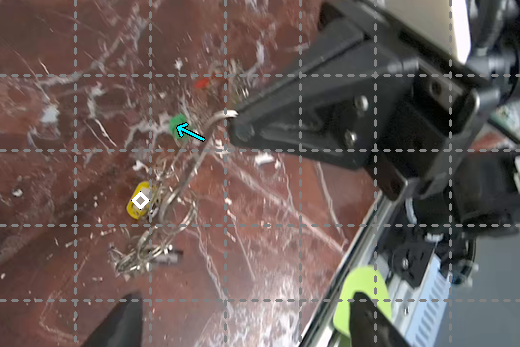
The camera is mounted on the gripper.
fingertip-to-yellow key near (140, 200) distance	26.2 cm
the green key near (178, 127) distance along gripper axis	28.5 cm
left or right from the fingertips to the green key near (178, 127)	Left
